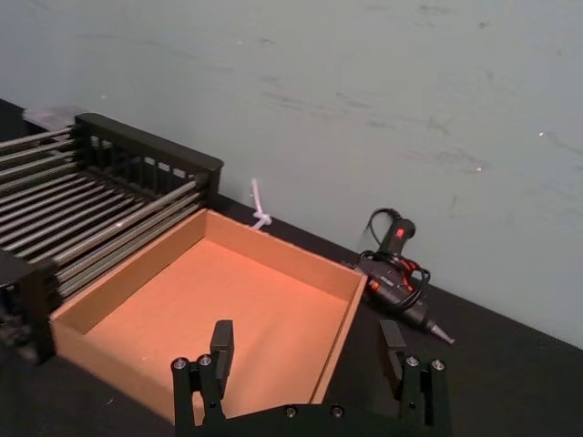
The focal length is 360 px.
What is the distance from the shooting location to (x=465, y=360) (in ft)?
1.172

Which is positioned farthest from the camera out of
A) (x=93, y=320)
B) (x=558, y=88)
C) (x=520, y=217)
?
(x=520, y=217)

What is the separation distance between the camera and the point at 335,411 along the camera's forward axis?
11.9 cm

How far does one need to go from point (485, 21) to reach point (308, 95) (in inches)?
7.53

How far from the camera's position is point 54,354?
0.892 ft

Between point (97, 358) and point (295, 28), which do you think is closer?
point (97, 358)

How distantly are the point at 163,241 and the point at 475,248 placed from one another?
13.81 inches

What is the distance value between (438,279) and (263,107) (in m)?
0.314

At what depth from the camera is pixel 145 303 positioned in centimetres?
33.3

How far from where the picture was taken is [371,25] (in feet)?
1.209

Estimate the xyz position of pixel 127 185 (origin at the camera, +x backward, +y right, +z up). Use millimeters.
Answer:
(-467, -218, 50)

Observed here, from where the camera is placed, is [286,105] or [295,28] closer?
[295,28]

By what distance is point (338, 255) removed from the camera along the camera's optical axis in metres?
0.469

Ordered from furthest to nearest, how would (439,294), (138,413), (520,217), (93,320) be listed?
(439,294) → (520,217) → (93,320) → (138,413)

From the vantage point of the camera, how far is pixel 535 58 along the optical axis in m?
0.325

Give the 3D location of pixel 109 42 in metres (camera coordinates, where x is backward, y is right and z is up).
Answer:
(-0.520, -0.269, 0.266)

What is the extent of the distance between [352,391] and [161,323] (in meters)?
0.177

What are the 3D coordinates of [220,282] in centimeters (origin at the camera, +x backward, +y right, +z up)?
(-38.0, -7.7, -6.3)

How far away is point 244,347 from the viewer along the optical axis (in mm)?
317

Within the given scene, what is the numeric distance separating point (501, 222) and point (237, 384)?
1.068 feet

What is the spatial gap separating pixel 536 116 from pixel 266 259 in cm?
31.1

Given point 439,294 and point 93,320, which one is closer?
point 93,320

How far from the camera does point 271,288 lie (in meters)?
0.389
